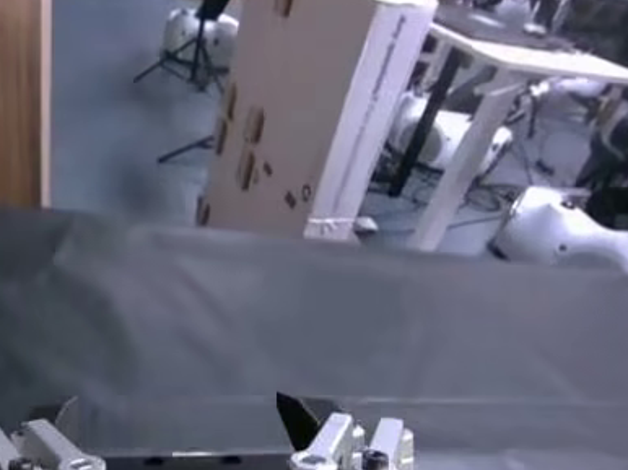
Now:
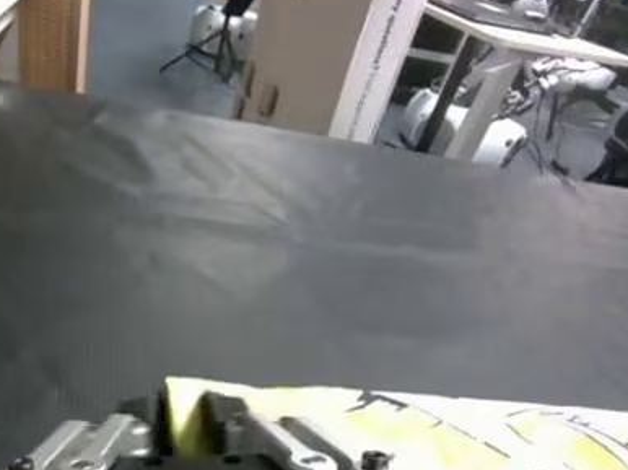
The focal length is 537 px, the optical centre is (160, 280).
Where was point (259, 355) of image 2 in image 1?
out of view
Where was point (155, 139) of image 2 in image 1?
[137, 282]
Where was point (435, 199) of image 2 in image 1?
[505, 342]
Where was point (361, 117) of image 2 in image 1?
[360, 152]
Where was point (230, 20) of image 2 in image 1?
[204, 25]
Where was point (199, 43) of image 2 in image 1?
[173, 50]
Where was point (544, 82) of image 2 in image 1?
[535, 90]
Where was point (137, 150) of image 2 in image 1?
[113, 309]
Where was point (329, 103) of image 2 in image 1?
[323, 137]
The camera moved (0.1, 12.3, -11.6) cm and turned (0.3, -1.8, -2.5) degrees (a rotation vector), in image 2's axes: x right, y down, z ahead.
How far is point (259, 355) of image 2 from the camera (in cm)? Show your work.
In image 1: out of view, so can't triangulate
Depth by eye ~ 27.7 cm
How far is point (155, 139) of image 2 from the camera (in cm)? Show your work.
In image 1: (137, 282)
Lens distortion: small
Without the rotation = (137, 282) rotated by (-0.3, 1.8, 2.5) degrees = (154, 284)
Parallax in y = 284 - 139 = 145 px
Pixels from centre = 284 - 280 = 4 px
Depth = (focal length * move down - pixels from centre * move ahead) / parallax = (537 * 12.3 - 4 * (-11.6)) / 145 = (6605.1 - (-46.4)) / 145 = 6651.5 / 145 = 45.9 cm
